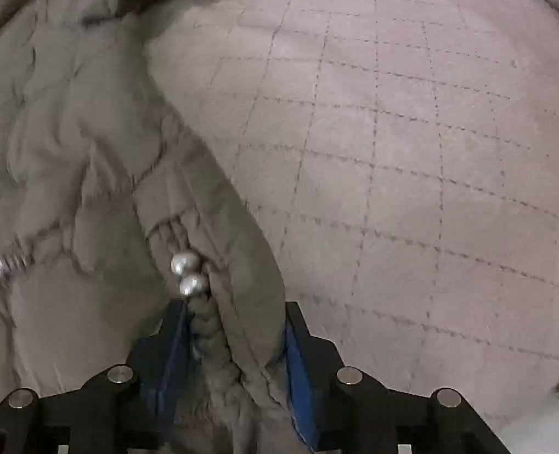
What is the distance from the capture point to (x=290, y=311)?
115mm

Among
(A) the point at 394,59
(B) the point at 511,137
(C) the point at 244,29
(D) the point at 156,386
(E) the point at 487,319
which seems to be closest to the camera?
(D) the point at 156,386

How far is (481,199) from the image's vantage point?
0.523 ft

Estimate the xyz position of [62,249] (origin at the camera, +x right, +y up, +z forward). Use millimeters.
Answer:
(-107, -12, 142)

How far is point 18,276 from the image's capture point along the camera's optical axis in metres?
0.139

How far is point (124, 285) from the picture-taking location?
0.436 ft

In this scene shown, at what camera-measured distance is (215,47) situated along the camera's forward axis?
231mm

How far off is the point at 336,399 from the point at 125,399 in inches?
2.01

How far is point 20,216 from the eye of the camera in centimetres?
15.2

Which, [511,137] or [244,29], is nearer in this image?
[511,137]

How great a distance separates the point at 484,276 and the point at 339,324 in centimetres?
8.0

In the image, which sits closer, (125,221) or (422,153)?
(125,221)

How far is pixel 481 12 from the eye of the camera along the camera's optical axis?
0.666 feet

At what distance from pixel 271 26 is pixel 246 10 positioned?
3.9 cm

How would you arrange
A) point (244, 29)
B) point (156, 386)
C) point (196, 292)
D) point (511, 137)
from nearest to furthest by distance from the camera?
point (156, 386), point (196, 292), point (511, 137), point (244, 29)

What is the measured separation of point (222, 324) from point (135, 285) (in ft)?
0.155

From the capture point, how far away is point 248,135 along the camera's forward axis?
0.196 m

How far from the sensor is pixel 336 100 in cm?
19.4

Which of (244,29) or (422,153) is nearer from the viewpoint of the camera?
(422,153)

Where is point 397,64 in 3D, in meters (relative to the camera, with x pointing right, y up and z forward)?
(0.082, 0.106, 0.197)

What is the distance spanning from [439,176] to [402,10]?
0.153m

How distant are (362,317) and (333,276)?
2.5cm

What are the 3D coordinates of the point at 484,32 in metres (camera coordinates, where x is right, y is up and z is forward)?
(0.168, 0.149, 0.196)
